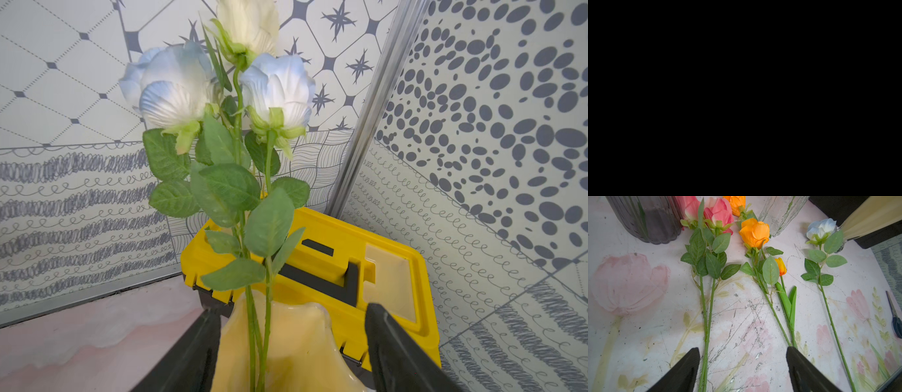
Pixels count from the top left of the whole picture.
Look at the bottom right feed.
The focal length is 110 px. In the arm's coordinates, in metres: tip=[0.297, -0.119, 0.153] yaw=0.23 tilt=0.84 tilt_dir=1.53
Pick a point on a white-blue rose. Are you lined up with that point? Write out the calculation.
White-blue rose: pixel (820, 230)
Spot straight below the gripper: (723, 341)
Offset right in the picture ≈ 0.265 m
Offset up in the picture ≈ 0.284 m
Picture right, in the arm's axes = (cos(yaw), sin(yaw)) = (cos(0.23), sin(0.23)) = (0.974, 0.228)
Picture up, in the arm's axes = (-sin(yaw), cos(yaw)) = (-0.228, 0.974)
Move = offset right · picture right + offset up · picture up = 0.265 · (0.974, 0.228) + 0.284 · (-0.228, 0.974) = (0.193, 0.337) m
Target = tip + move = (0.297, -0.119) + (0.193, 0.337) = (0.490, 0.218) m
Length of the move = √(0.193² + 0.337²) = 0.388 m
Lined up (within 0.02 m)? 0.388 ≥ 0.02, so no
